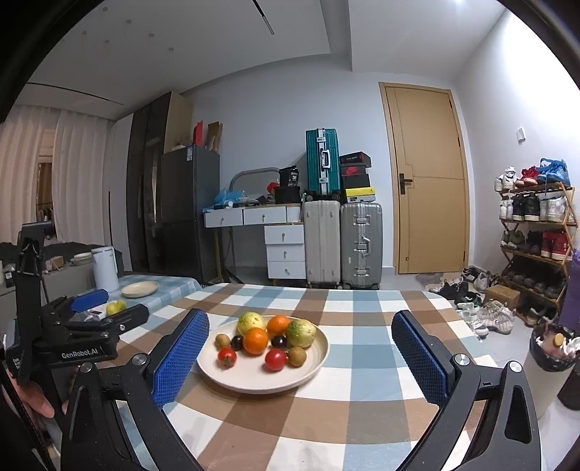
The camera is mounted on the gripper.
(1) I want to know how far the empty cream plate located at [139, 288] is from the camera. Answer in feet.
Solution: 2.7
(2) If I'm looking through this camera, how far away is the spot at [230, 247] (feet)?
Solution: 7.9
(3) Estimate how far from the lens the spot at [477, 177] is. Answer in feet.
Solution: 5.8
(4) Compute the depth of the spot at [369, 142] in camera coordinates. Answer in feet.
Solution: 6.7
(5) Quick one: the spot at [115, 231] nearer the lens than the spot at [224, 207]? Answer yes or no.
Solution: No
